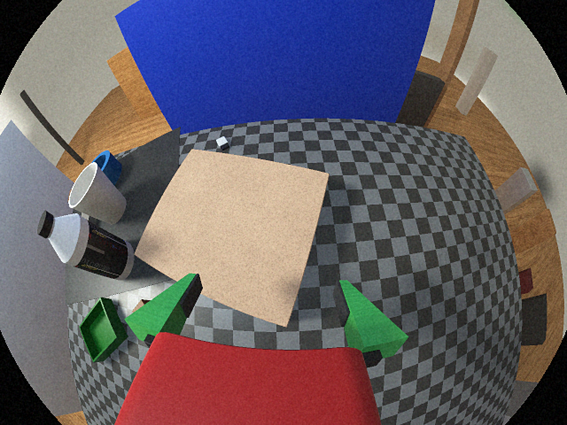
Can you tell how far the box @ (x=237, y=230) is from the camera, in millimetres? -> Its depth is about 196 mm.
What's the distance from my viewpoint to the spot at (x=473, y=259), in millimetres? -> Looks like 192 mm.
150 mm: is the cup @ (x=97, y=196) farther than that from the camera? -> Yes
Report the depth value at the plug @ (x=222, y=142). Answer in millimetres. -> 304 mm from the camera.
